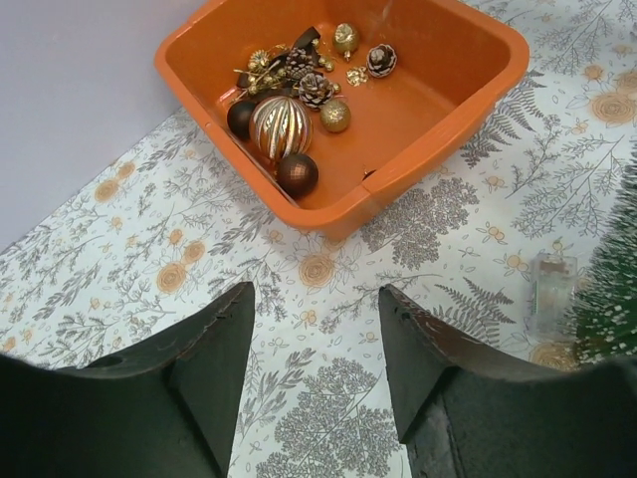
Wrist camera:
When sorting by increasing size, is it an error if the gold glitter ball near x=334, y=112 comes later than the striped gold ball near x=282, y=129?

Yes

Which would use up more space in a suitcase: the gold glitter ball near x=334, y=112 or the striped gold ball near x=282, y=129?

The striped gold ball

